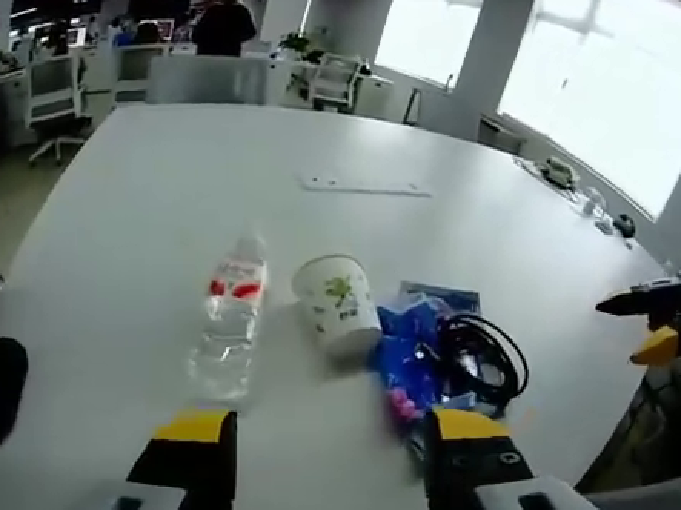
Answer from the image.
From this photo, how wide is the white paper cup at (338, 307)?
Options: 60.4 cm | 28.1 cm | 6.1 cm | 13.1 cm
6.1 cm
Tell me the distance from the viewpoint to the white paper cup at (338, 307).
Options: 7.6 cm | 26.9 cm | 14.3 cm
26.9 cm
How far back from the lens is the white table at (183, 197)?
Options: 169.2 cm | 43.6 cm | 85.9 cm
43.6 cm
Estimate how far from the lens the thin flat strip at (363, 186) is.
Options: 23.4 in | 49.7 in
23.4 in
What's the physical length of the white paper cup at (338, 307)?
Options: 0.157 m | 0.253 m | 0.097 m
0.097 m
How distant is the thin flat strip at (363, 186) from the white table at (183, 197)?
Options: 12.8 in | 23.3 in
12.8 in
